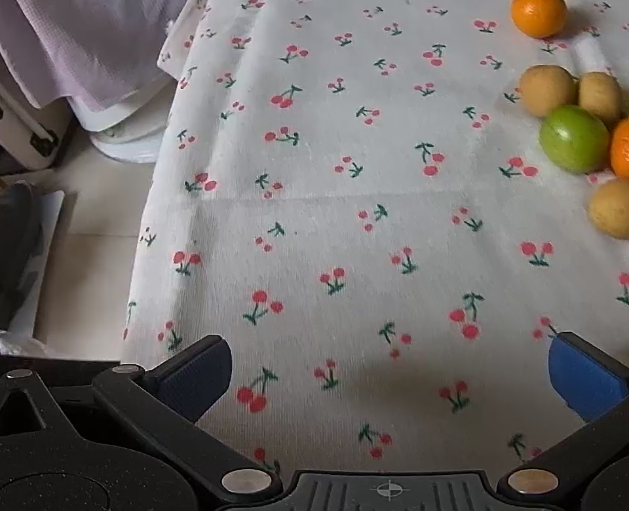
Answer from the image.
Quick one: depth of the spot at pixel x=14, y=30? Roughly 498 mm from the viewpoint.
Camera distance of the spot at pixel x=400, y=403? About 173 mm from the camera.
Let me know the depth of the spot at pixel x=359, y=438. Estimated at 170 mm.
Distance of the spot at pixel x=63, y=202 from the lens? Its depth is about 734 mm.
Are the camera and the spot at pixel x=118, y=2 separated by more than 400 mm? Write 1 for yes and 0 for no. 1
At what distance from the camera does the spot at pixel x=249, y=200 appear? 230 mm or so.
